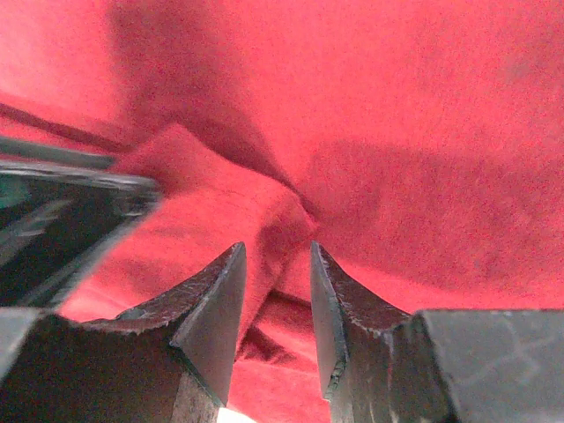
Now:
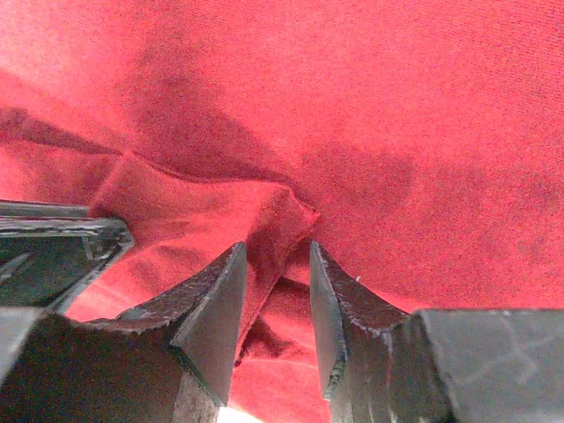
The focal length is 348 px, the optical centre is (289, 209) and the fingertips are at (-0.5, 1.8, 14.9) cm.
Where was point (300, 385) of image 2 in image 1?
[289, 387]
